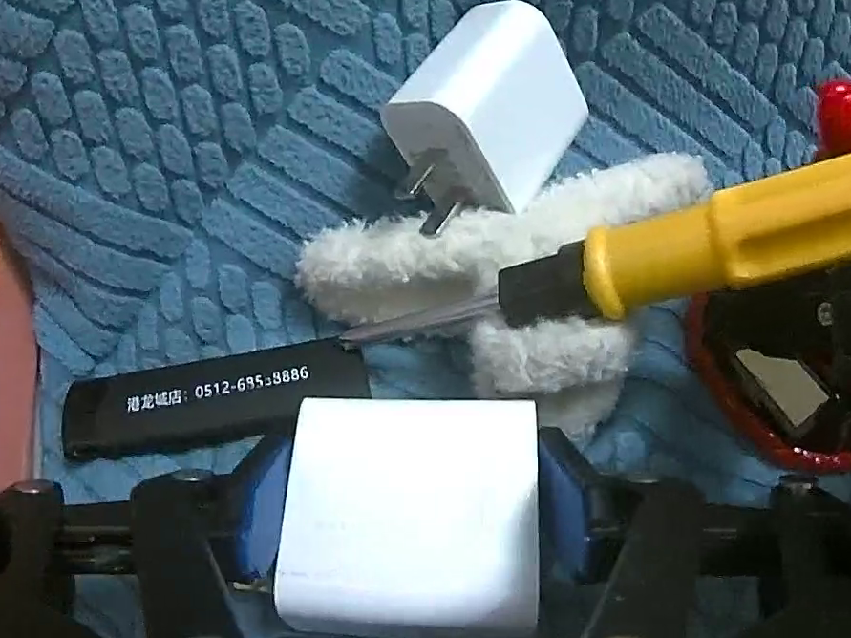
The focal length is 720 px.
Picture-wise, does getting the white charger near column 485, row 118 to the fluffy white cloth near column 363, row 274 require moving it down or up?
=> Down.
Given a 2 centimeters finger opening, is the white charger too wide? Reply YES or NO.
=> YES.
